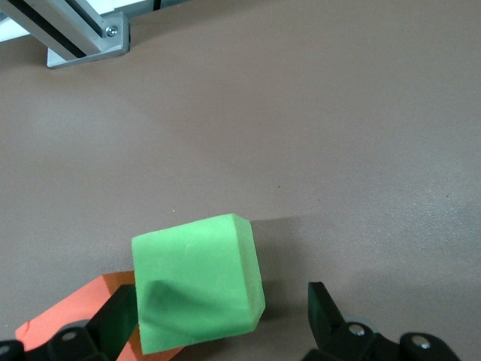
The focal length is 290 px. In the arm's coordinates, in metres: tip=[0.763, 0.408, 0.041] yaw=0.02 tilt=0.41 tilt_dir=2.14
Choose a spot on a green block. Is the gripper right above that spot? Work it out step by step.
Green block: at (197, 282)
Going straight down, the gripper lands at: (223, 287)
Offset right in the picture ≈ -0.008 m
Offset up in the picture ≈ 0.005 m
Picture right, in the arm's axes = (cos(yaw), sin(yaw)) = (cos(0.02), sin(0.02)) = (1.000, 0.020)
Picture up, in the arm's axes = (-sin(yaw), cos(yaw)) = (-0.020, 1.000)
Move = offset right × picture right + offset up × picture up = -0.008 × (1.000, 0.020) + 0.005 × (-0.020, 1.000) = (-0.008, 0.005) m
Target = tip + move = (0.763, 0.408) + (-0.008, 0.005) = (0.755, 0.413) m
Length of the move = √((-0.008)² + 0.005²) = 0.009 m
Lined up (within 0.02 m)? 0.009 < 0.02, so yes
